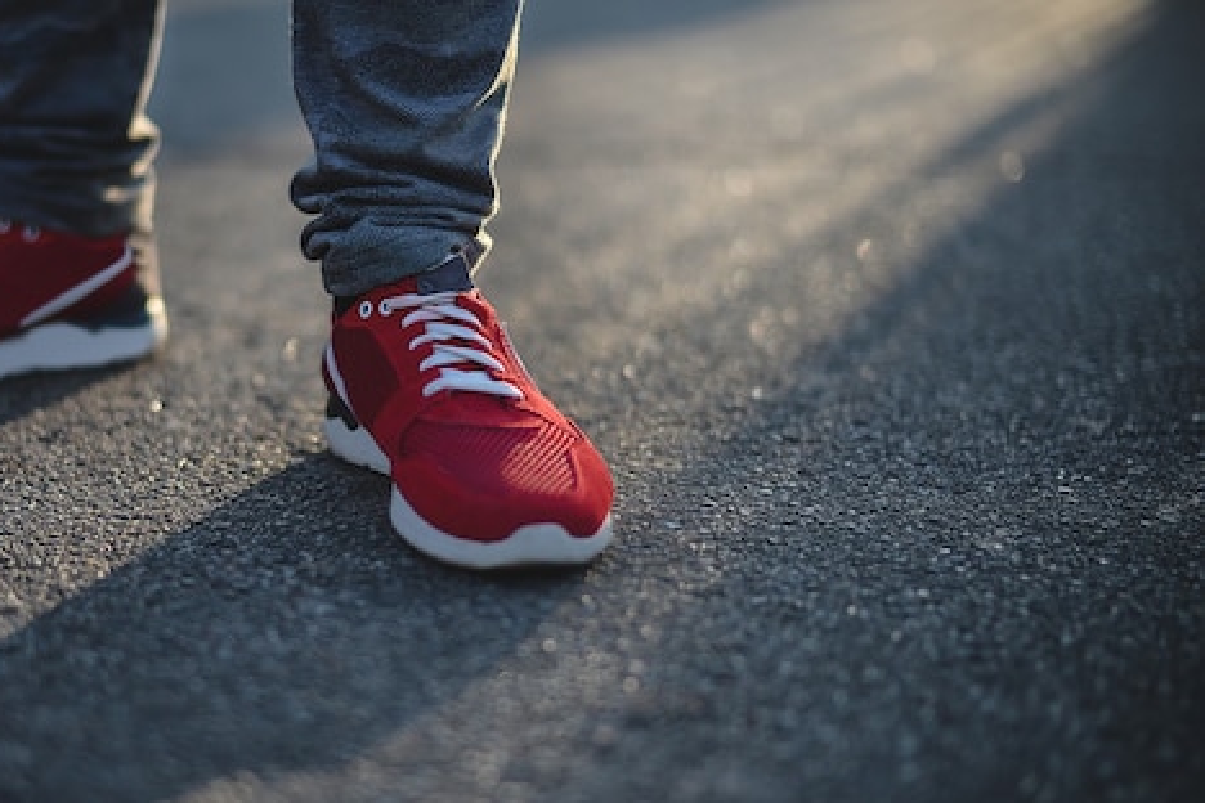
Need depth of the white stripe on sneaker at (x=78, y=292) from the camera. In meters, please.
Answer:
1.161 m
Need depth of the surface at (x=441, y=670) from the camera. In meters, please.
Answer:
0.848 m
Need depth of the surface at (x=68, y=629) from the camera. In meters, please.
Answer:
0.884 m
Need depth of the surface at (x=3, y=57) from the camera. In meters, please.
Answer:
1.130 m
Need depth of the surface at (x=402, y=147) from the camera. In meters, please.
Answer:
0.970 m
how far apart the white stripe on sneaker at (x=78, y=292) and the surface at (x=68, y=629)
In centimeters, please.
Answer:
33.9 cm
